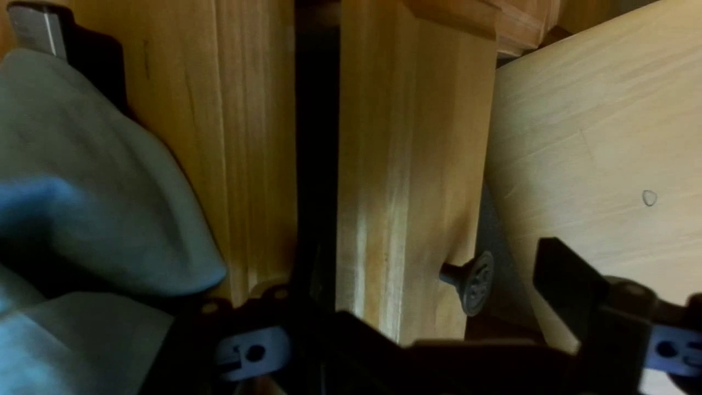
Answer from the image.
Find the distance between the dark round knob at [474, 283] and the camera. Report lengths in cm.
18.3
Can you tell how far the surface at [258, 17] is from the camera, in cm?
12.4
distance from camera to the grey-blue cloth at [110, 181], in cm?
12.2
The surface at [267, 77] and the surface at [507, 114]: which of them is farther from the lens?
surface at [507, 114]
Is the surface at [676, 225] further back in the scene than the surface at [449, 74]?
Yes.
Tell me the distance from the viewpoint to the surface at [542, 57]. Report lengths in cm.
37.6
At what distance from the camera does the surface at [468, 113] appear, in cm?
18.8
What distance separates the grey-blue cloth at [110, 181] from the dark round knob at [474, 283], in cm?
14.9
